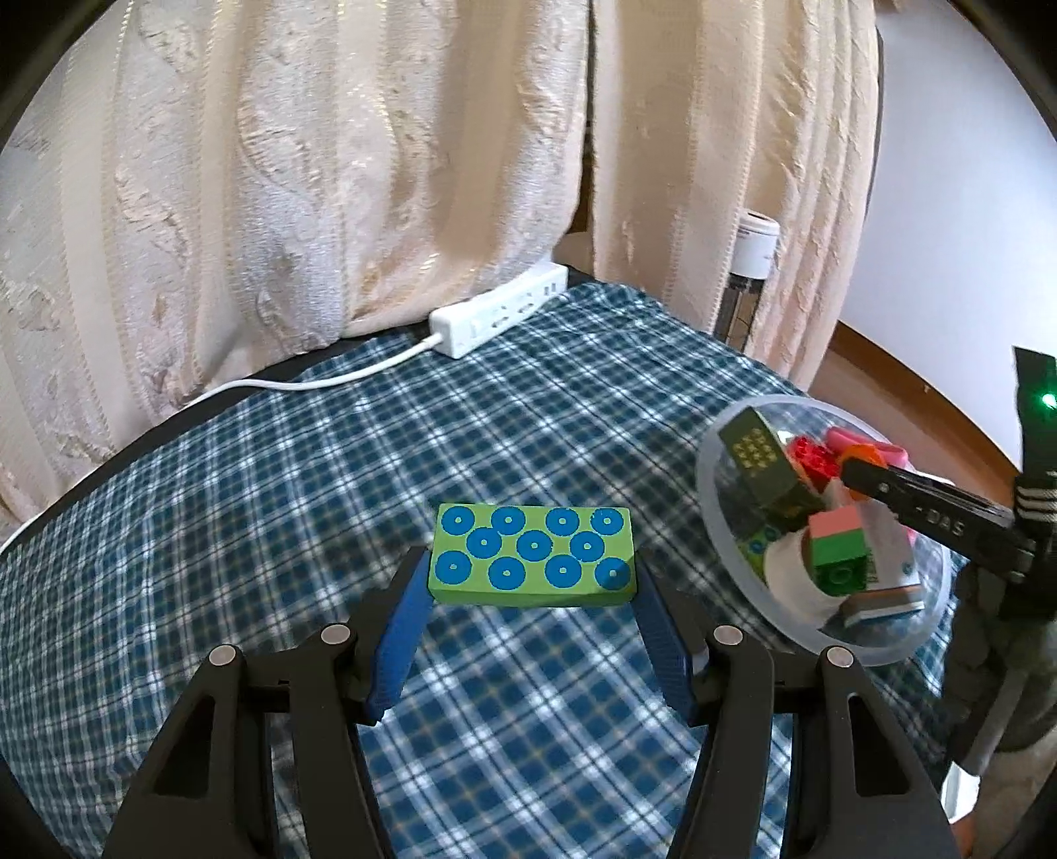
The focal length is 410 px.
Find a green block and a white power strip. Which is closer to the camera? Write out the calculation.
Green block: pixel (493, 556), depth ≈ 11.2 cm
White power strip: pixel (471, 323), depth ≈ 36.9 cm
Compare the depths: 11.2 < 36.9
Answer: green block
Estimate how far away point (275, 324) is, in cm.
32.3
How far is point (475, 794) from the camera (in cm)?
13.5
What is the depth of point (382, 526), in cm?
24.4
